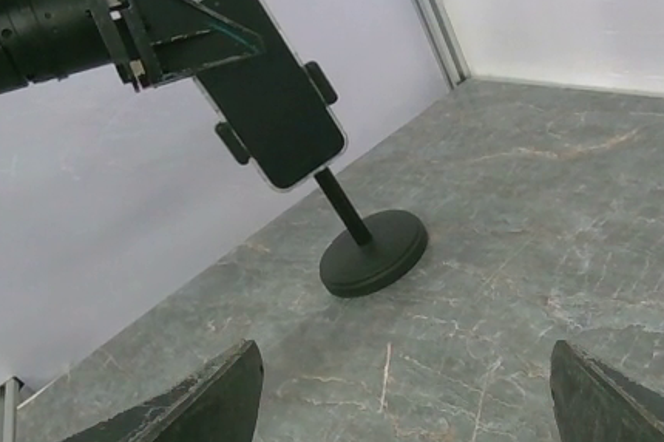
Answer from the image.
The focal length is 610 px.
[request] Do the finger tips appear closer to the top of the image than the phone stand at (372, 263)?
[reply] No.
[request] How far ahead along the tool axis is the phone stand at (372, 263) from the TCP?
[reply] The forward distance from the fingertips along the gripper's axis to the phone stand at (372, 263) is 0.286 m.
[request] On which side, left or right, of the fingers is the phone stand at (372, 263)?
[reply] With respect to the fingers, the phone stand at (372, 263) is located on the left.
